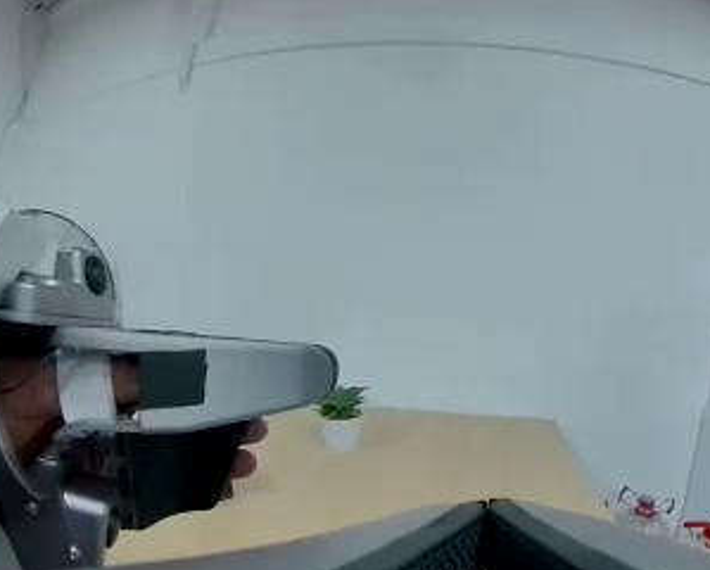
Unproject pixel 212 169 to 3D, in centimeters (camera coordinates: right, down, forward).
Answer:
(-62.3, -48.9, 160.0)

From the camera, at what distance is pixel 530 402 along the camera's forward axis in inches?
44.18

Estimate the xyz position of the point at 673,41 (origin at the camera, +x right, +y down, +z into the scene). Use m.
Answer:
(1.195, -1.098, 0.974)

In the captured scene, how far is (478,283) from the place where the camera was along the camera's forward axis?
1205 millimetres

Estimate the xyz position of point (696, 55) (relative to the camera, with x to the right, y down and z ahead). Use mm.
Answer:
(1297, -1048, 935)

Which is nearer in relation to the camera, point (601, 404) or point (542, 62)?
point (601, 404)

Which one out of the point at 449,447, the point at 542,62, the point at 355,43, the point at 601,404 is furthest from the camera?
the point at 355,43

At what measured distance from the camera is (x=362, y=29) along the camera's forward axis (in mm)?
1413

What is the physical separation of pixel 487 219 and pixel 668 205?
695 millimetres

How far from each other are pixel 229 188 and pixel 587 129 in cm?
143.0

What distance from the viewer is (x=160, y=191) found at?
1.70 metres

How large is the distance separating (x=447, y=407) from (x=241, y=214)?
1.11 metres

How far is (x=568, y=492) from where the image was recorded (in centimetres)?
61.4

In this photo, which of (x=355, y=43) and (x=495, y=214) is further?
(x=355, y=43)

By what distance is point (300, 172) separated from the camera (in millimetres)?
1455

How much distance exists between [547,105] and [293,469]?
143.3 centimetres

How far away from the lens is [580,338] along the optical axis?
3.516 feet

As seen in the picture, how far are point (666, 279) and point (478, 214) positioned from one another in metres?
0.74

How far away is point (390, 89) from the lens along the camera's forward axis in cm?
135.2

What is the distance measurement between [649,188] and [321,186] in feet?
4.05

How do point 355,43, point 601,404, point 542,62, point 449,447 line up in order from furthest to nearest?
point 355,43 > point 542,62 > point 601,404 > point 449,447

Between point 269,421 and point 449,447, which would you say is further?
point 269,421

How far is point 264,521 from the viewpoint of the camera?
2.055 feet
